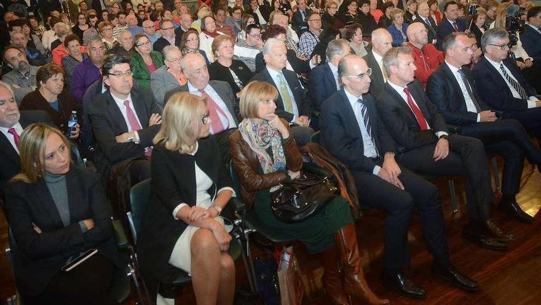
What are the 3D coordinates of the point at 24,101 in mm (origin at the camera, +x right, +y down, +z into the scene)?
(-2176, -451, 3707)

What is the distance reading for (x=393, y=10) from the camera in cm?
668

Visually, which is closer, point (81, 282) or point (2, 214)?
point (81, 282)

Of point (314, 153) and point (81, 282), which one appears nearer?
point (81, 282)

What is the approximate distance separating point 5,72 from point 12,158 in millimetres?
2759

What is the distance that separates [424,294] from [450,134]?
1304 mm

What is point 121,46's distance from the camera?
17.7 ft

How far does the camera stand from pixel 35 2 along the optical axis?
28.0 feet

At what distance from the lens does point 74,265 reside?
2064 mm

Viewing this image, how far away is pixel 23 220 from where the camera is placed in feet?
6.95

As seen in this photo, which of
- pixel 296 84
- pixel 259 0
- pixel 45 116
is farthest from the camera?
pixel 259 0

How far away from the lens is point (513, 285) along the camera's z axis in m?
2.48

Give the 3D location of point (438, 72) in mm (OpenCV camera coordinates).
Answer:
(1425, -680, 3568)

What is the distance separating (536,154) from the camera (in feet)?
10.8

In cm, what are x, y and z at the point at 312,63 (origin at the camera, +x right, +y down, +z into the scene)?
(55, -115, 543)

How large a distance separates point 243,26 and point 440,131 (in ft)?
15.6

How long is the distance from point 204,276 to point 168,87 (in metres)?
2.54

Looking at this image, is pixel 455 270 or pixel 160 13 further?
pixel 160 13

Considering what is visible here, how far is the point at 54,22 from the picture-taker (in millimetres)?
7188

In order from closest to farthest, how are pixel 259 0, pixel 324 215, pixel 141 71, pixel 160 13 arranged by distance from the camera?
pixel 324 215
pixel 141 71
pixel 160 13
pixel 259 0

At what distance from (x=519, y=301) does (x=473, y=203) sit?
767 millimetres

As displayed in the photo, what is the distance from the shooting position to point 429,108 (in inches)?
131

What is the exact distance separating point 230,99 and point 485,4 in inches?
291
